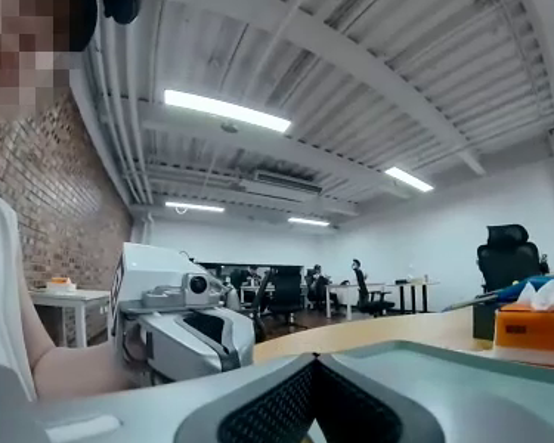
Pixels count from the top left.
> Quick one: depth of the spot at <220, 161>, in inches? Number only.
144
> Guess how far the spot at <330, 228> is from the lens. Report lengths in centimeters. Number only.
518
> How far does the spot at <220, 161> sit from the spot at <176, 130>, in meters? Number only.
1.28
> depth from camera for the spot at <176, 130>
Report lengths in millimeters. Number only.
2402
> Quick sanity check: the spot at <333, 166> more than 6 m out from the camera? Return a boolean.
false
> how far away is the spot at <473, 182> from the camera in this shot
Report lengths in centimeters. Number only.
305
